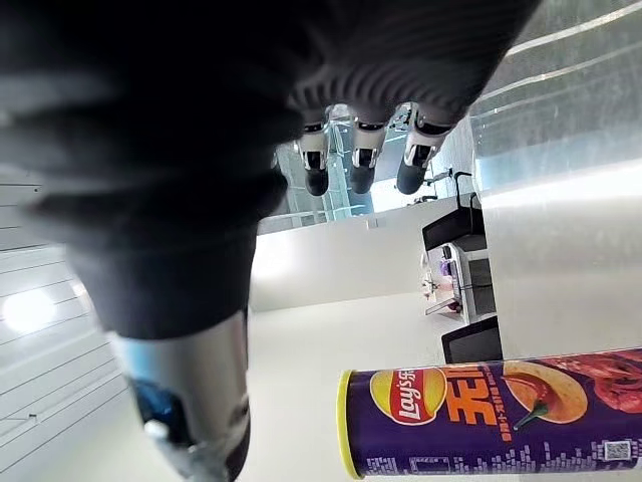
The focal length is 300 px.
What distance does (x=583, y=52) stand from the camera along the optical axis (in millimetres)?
217

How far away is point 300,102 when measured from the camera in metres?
0.08

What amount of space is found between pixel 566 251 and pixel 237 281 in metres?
0.36

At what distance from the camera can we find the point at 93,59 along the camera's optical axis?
0.04m

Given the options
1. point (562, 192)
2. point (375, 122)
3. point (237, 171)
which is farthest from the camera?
point (562, 192)

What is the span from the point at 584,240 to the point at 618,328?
0.08m

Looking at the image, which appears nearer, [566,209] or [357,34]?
[357,34]

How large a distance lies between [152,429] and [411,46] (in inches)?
4.04

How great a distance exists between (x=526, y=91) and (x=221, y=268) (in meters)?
0.39

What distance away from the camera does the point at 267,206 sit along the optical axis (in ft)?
0.20

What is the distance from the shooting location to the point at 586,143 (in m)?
0.24

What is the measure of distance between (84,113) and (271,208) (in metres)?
0.03

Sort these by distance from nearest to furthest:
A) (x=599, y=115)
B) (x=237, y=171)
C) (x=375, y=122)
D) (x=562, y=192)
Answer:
1. (x=237, y=171)
2. (x=375, y=122)
3. (x=599, y=115)
4. (x=562, y=192)

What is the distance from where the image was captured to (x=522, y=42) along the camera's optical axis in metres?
0.30

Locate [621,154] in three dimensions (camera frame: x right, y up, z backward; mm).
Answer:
(209, 66, -202)

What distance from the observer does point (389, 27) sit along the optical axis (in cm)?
6.1

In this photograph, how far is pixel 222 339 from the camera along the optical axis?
6.5 centimetres

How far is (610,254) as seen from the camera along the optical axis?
0.23m

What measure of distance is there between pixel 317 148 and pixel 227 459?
14.5cm

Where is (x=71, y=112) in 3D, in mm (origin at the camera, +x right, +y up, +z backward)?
(-33, 19, -42)

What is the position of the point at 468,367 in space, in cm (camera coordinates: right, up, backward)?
(7.5, -5.5, -14.6)

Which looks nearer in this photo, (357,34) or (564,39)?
(357,34)
